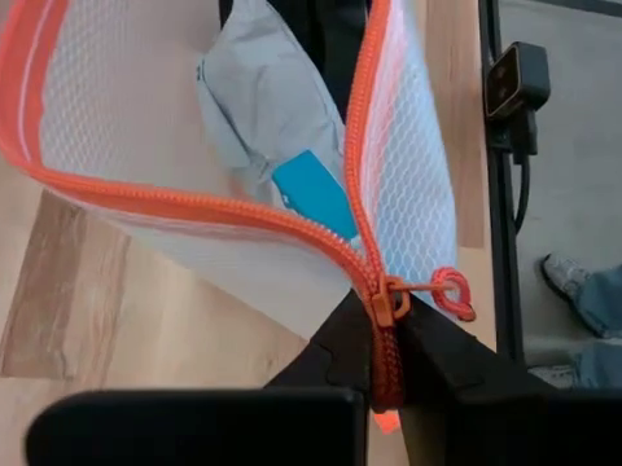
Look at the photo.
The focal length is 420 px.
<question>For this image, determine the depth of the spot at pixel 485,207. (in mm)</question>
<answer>316 mm</answer>
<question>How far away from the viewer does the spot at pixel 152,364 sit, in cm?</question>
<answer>26.4 cm</answer>
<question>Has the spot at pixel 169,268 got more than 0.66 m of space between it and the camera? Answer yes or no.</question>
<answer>No</answer>
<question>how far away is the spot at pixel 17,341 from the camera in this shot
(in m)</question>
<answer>0.261 m</answer>
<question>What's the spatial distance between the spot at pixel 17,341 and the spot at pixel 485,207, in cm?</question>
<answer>32.6 cm</answer>
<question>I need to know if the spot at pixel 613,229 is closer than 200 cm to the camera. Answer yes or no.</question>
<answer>Yes</answer>
